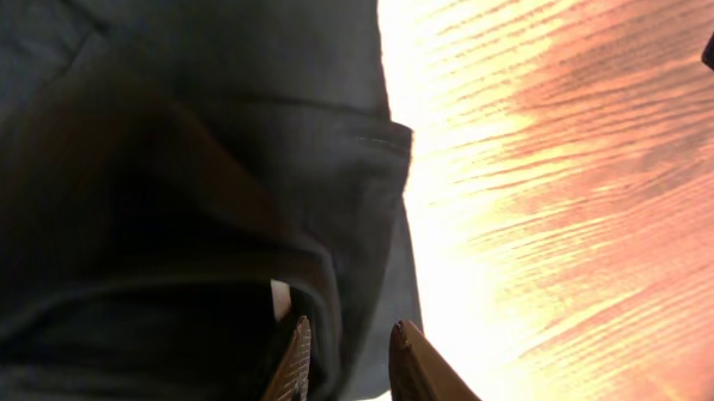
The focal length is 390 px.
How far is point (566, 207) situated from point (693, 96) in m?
0.105

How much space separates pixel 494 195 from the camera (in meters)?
0.242

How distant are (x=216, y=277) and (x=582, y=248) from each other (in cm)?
24.0

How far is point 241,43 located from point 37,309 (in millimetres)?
162

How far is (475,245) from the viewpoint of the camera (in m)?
0.251

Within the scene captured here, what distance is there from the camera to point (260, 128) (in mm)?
193

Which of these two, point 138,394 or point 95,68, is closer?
point 95,68

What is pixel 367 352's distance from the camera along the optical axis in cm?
24.8

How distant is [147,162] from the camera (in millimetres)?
184

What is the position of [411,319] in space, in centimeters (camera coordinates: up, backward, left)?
(-7.9, -26.0, -3.6)

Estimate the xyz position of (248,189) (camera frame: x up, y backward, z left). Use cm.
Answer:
(0.6, -19.9, 5.5)

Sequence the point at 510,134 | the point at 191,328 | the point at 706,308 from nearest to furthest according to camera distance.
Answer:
the point at 191,328 → the point at 510,134 → the point at 706,308

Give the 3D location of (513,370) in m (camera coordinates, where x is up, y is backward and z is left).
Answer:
(-0.130, -0.297, -0.119)

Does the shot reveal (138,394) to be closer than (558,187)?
Yes

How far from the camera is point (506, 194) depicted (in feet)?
0.797

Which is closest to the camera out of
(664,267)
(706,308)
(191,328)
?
(191,328)

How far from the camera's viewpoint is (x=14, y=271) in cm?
18.2

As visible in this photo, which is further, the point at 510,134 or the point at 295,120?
the point at 510,134

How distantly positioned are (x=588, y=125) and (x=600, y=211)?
6.3cm

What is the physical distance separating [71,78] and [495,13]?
0.679 ft

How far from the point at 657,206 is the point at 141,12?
0.332 meters

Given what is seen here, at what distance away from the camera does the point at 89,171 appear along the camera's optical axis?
0.180 metres

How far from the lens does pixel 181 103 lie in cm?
18.2
